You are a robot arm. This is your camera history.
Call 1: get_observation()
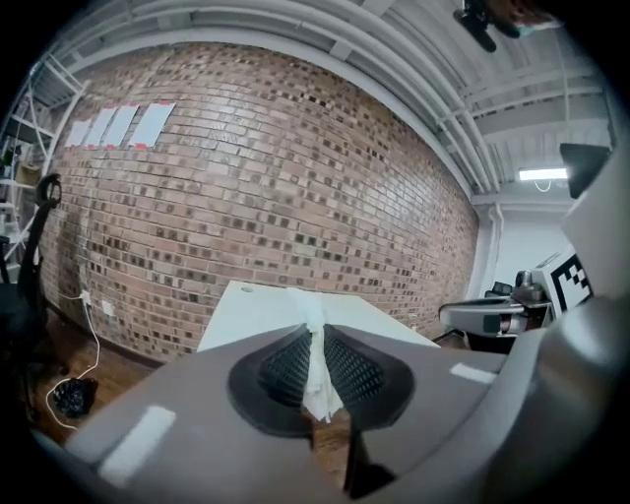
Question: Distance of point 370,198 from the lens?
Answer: about 930 millimeters

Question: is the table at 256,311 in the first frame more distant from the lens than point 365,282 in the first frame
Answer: no

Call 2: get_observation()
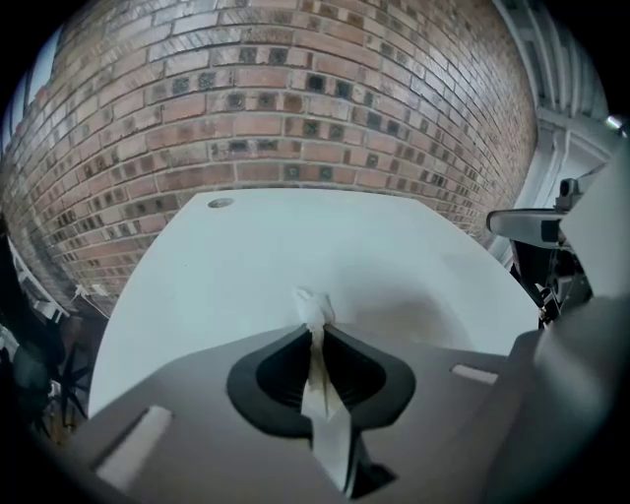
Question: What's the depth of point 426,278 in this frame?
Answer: about 185 millimeters

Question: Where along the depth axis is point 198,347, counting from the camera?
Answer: about 91 millimeters

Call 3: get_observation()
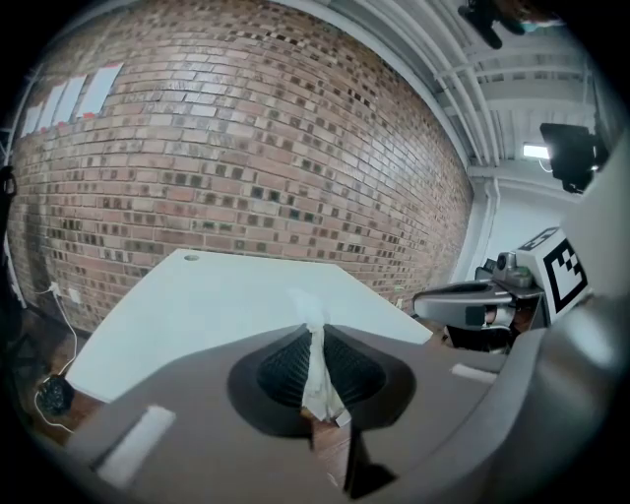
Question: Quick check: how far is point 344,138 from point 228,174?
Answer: about 596 millimeters

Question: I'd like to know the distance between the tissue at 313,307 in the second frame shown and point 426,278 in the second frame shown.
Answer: about 172 millimeters

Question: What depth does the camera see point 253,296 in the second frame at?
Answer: about 138 millimeters

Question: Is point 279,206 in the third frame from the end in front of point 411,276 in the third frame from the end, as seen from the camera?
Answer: yes

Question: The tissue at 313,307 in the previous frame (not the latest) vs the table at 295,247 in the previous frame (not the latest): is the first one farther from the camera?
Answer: no

